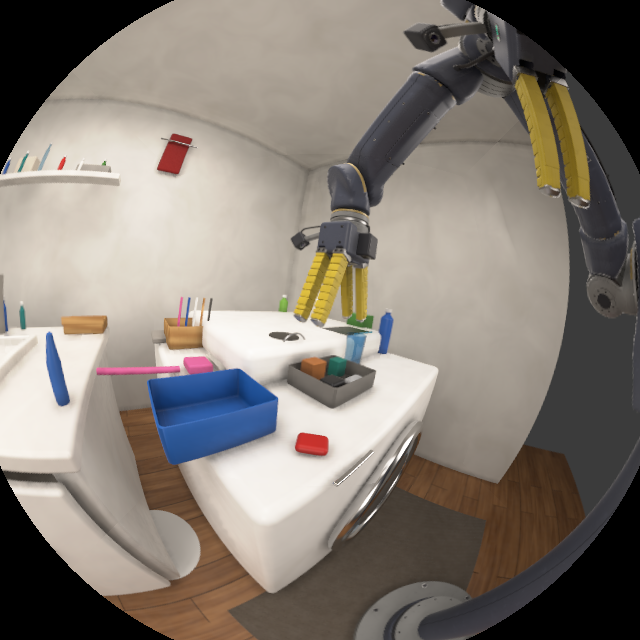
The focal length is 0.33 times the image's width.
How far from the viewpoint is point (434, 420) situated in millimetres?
1268

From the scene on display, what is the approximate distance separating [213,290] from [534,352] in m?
2.430

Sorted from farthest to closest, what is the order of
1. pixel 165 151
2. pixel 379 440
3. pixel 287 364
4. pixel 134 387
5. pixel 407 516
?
pixel 134 387
pixel 165 151
pixel 407 516
pixel 287 364
pixel 379 440

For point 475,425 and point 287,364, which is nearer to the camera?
point 287,364

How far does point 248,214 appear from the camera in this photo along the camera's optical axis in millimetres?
1709

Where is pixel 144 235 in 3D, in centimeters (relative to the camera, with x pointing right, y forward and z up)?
(-128.9, 109.2, 62.1)

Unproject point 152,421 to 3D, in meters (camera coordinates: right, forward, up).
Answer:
(-1.318, 1.164, -0.799)

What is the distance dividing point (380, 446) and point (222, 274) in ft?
5.693

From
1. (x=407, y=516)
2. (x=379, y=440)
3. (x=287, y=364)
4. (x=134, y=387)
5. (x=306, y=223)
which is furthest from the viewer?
(x=306, y=223)

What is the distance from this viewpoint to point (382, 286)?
156.4cm

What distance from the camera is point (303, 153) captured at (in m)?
1.708

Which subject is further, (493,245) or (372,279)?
(372,279)

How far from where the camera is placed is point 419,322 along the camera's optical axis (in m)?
1.376

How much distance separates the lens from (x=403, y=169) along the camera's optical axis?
4.464 feet

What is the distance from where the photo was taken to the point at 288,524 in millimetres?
208

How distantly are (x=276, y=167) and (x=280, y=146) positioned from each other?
238mm

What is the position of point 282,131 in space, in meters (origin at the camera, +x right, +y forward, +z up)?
(-0.335, 1.345, 1.686)

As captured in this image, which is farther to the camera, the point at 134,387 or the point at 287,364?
the point at 134,387

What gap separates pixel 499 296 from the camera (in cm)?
99.4

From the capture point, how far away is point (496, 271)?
99.8cm

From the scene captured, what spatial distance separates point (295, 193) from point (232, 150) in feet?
2.796

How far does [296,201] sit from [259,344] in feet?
6.642

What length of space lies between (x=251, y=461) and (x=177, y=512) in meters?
0.998
